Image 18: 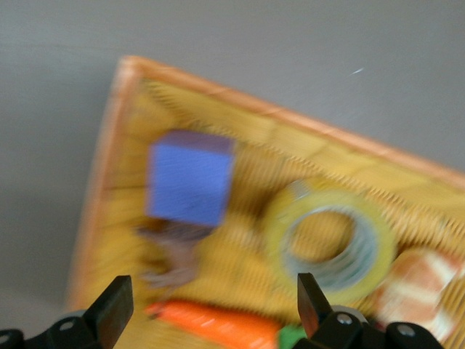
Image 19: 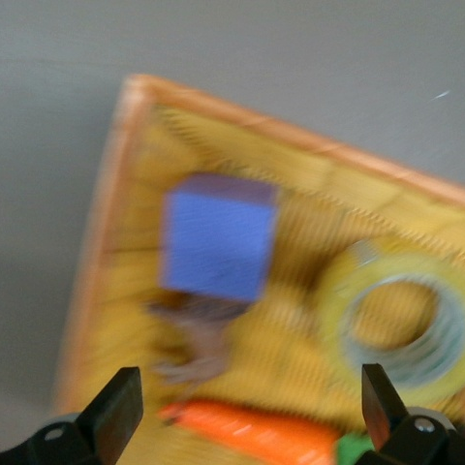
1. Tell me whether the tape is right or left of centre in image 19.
right
